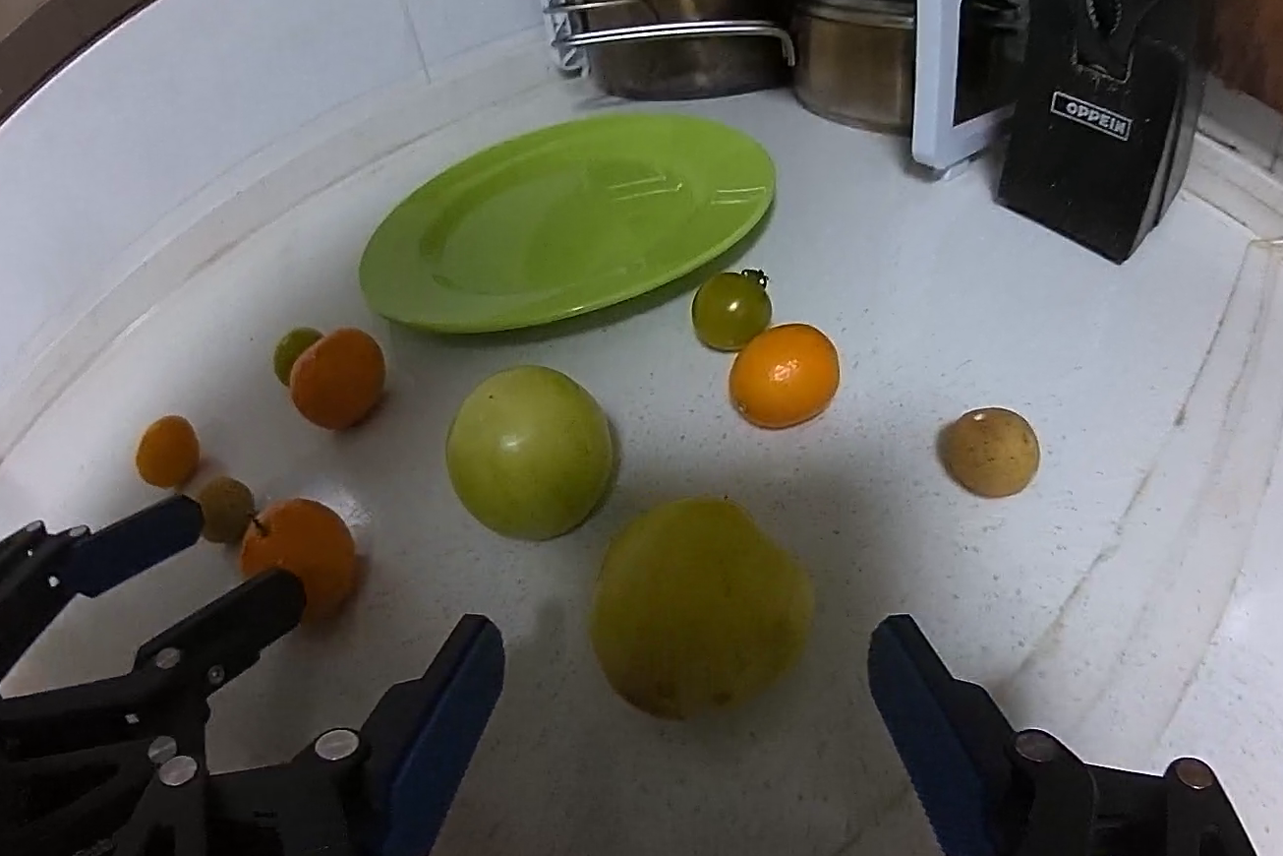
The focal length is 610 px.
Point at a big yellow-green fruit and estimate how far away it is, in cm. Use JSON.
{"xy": [702, 611], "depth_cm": 11.3}
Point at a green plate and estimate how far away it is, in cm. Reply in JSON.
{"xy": [581, 215], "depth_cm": 29.5}
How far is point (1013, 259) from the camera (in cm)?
24.4
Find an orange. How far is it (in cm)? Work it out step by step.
Position in the image: (788, 371)
Edges: (730, 393), (838, 358)
Size in the image = sqrt((838 - 730)**2 + (393 - 358)**2) = 114 px
Real size ~ 3.5 cm
Depth = focal length * real size / size in the image = 610 * 3.5 / 114 = 18.7 cm
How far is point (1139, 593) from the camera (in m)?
0.140
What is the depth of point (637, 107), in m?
0.418
